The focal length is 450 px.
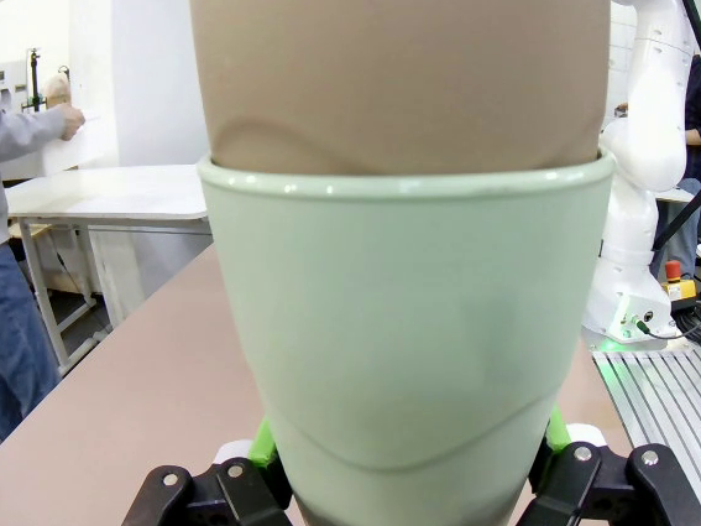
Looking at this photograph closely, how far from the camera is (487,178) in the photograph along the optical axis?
0.178 ft

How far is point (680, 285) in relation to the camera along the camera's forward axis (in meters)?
0.787

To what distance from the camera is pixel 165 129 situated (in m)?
2.163

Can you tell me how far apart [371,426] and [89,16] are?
222.4 centimetres

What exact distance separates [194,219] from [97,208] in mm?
346

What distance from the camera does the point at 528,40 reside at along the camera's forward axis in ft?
0.160

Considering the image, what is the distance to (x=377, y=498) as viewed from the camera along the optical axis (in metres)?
0.083

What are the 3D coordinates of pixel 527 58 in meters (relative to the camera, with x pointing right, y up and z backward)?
(0.022, 0.026, -0.050)

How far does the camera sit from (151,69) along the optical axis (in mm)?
1956

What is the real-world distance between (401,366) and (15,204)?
5.529 feet

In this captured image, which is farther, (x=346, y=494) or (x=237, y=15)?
(x=346, y=494)

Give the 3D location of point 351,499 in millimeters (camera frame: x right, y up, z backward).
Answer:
(0, -50, -86)

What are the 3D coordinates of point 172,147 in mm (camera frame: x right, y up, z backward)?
(-970, 621, -2262)

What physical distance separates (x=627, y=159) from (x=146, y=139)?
2060mm

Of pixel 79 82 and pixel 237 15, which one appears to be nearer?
pixel 237 15

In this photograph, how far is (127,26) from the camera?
1696 millimetres

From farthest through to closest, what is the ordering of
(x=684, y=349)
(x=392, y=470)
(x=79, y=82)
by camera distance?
(x=79, y=82) → (x=684, y=349) → (x=392, y=470)

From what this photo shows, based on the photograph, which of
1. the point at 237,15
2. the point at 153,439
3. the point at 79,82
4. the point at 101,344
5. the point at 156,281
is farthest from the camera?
the point at 156,281

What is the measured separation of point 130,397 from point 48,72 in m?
3.599

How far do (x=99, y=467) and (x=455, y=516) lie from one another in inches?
14.43

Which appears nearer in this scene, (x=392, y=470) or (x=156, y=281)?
(x=392, y=470)

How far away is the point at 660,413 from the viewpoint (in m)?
0.547

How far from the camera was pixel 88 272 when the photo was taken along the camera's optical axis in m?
2.399
